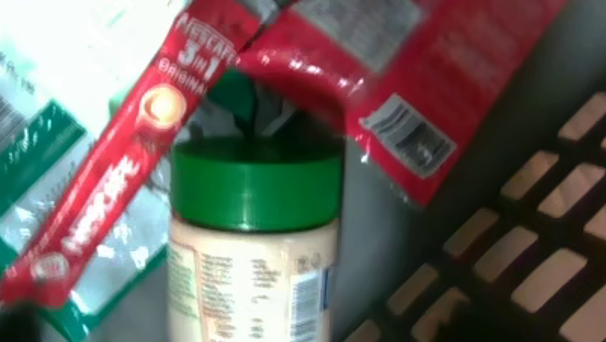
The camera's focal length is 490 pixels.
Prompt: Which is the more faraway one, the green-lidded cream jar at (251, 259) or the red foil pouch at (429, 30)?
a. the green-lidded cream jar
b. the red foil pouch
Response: b

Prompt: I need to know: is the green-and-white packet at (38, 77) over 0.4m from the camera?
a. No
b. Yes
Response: a

